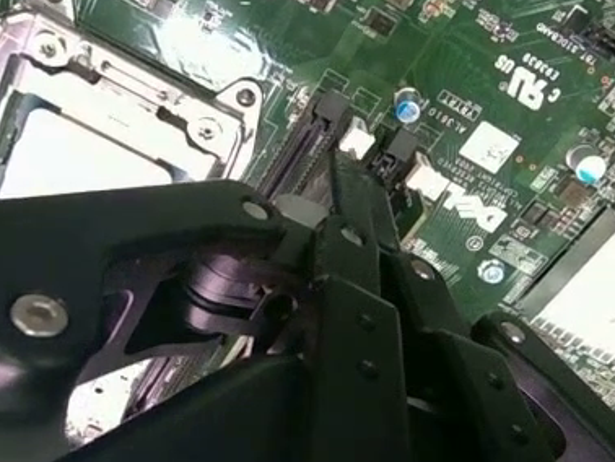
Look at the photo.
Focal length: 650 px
1. I need to know if the spot at 344,334 is closer than 4 centimeters to the camera.
no
2. Compute the depth of the spot at 471,54 in camera coordinates. Tell me briefly.
Maybe 17.0 centimeters.
3. In this picture, how far from the camera is the spot at 270,226? Answer in a sentence.
Its depth is about 11.8 centimeters.
